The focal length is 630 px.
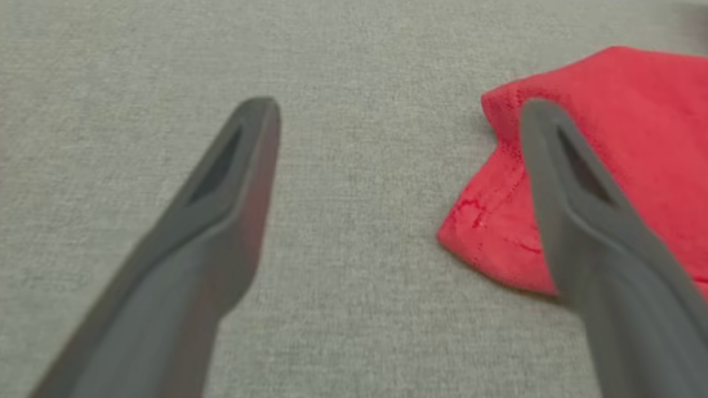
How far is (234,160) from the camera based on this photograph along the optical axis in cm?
9.1

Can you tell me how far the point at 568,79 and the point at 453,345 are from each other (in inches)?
4.34

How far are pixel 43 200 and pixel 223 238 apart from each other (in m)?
0.184

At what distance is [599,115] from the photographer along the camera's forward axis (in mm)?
227

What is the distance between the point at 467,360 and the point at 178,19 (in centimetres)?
23.2

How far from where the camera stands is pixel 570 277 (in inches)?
3.20

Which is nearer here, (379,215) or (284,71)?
(379,215)

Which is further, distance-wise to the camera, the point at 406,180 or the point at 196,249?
the point at 406,180

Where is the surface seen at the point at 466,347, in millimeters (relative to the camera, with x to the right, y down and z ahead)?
(35, 46, 206)

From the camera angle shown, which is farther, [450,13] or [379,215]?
[450,13]

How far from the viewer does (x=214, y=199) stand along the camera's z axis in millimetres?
85

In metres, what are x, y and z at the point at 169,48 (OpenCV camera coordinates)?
(-0.090, -0.073, 0.312)

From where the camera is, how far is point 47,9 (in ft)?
1.106

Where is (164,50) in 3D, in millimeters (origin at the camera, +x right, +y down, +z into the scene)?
(-92, -72, 310)

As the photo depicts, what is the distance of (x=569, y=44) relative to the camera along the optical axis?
33.5 cm

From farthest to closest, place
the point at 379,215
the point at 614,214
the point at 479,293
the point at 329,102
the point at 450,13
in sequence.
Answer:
the point at 450,13 > the point at 329,102 > the point at 379,215 > the point at 479,293 > the point at 614,214

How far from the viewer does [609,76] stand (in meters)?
0.237

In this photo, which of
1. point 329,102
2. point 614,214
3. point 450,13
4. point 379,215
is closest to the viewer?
point 614,214

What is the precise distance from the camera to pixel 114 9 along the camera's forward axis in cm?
34.1

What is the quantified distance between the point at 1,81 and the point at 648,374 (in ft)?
0.968

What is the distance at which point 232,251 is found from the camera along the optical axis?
83mm

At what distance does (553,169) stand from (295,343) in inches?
5.37

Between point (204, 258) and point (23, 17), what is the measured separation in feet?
1.013
